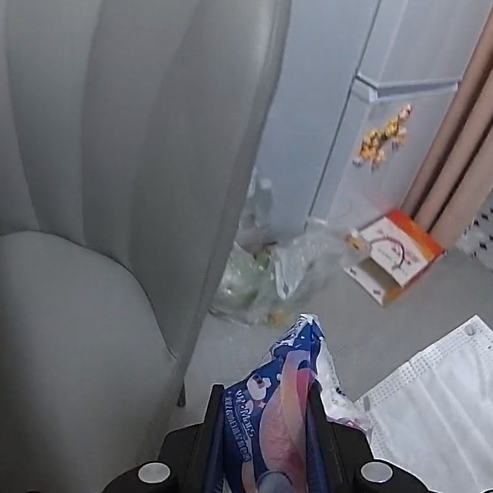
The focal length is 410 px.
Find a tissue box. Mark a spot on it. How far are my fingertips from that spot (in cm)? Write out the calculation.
Where the fingertips would meet: at (261, 400), depth: about 13.1 cm
Tissue box: at (400, 250), depth: about 114.4 cm
Ahead = object depth - fingertip depth = 114.4 - 13.1 = 101.3 cm
Right of the fingertips: about 40.5 cm
Down from the fingertips: about -16.1 cm
Distance = sqrt(ahead^2 + right^2 + down^2) = sqrt(101.3^2 + 40.5^2 + (-16.1)^2) = 110.3 cm
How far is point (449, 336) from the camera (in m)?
0.218
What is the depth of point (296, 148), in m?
0.942
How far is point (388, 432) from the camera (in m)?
0.186
